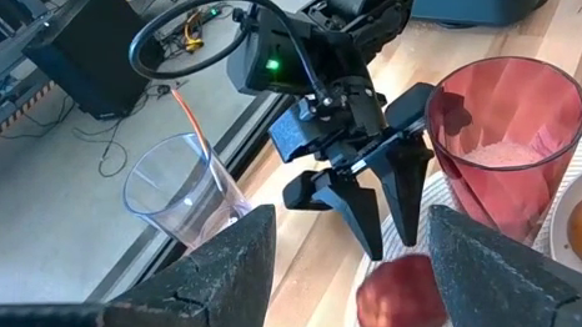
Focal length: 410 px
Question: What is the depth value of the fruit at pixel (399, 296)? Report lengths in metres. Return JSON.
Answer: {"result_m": 0.285}

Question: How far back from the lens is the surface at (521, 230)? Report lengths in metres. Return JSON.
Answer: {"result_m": 0.300}

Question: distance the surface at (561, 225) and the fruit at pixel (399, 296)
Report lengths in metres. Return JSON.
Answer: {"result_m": 0.160}

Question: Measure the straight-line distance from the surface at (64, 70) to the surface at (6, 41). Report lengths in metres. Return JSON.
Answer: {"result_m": 0.570}

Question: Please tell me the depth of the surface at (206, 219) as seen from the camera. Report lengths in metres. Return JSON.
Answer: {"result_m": 0.358}

